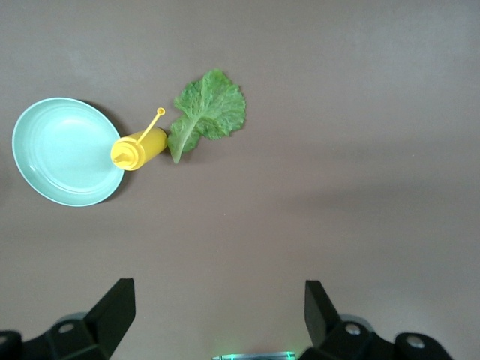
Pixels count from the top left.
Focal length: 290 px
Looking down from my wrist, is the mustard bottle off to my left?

Yes.

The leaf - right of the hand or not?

No.

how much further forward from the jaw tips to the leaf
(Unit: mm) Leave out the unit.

358

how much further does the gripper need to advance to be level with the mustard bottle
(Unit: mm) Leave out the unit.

252

